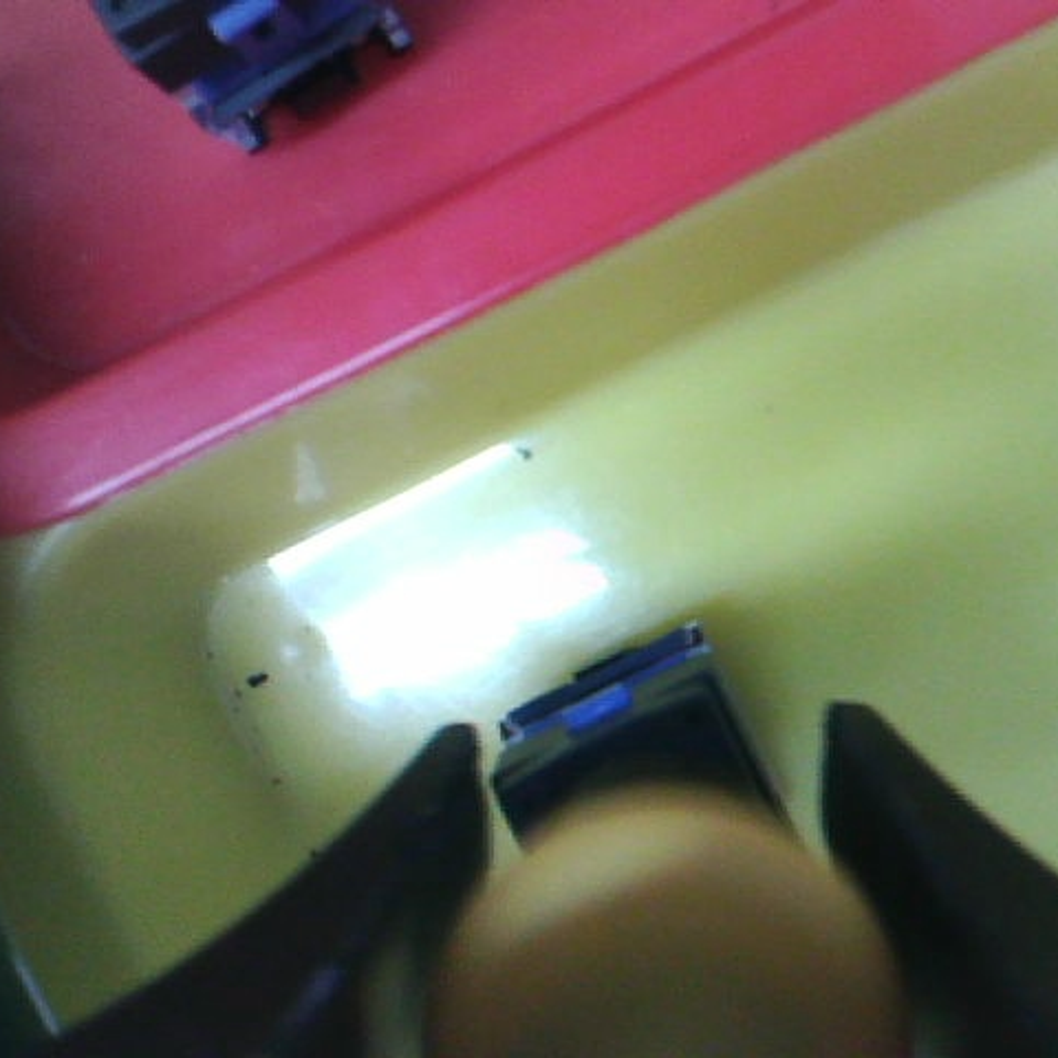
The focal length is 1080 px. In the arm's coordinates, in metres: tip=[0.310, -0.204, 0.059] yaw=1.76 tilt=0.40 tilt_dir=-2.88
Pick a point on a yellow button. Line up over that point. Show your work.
Yellow button: at (664, 924)
Going straight down, the gripper lands at: (671, 801)
Error right in the image ~ 0.001 m
Error up in the image ~ -0.002 m
Image right, in the arm's axes = (cos(yaw), sin(yaw)) = (cos(1.76), sin(1.76)) = (-0.188, 0.982)
Image up, in the arm's axes = (-sin(yaw), cos(yaw)) = (-0.982, -0.188)
Move = error right * image right + error up * image up = 0.001 * (-0.188, 0.982) + (-0.002) * (-0.982, -0.188) = (0.002, 0.001) m
Target = tip + move = (0.310, -0.204) + (0.002, 0.001) = (0.312, -0.203) m
Length of the move = sqrt(0.002**2 + 0.001**2) = 0.002 m
Lined up before moving (within 0.02 m)? 0.002 < 0.02, so yes
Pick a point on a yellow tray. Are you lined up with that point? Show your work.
Yellow tray: at (1001, 444)
Going straight down, the gripper lands at: (671, 801)
Error right in the image ~ 0.049 m
Error up in the image ~ 0.042 m
Image right, in the arm's axes = (cos(yaw), sin(yaw)) = (cos(1.76), sin(1.76)) = (-0.188, 0.982)
Image up, in the arm's axes = (-sin(yaw), cos(yaw)) = (-0.982, -0.188)
Move = error right * image right + error up * image up = 0.049 * (-0.188, 0.982) + 0.042 * (-0.982, -0.188) = (-0.050, 0.040) m
Target = tip + move = (0.310, -0.204) + (-0.050, 0.040) = (0.260, -0.164) m
Length of the move = sqrt((-0.050)**2 + 0.040**2) = 0.064 m
Lined up (within 0.02 m)? 0.064 >= 0.02, so no
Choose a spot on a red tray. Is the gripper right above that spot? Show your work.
Red tray: at (389, 245)
Going straight down, the gripper lands at: (671, 801)
Error right in the image ~ -0.033 m
Error up in the image ~ 0.064 m
Image right, in the arm's axes = (cos(yaw), sin(yaw)) = (cos(1.76), sin(1.76)) = (-0.188, 0.982)
Image up, in the arm's axes = (-sin(yaw), cos(yaw)) = (-0.982, -0.188)
Move = error right * image right + error up * image up = -0.033 * (-0.188, 0.982) + 0.064 * (-0.982, -0.188) = (-0.057, -0.044) m
Target = tip + move = (0.310, -0.204) + (-0.057, -0.044) = (0.253, -0.248) m
Length of the move = sqrt((-0.057)**2 + (-0.044)**2) = 0.072 m
Lined up (within 0.02 m)? 0.072 >= 0.02, so no
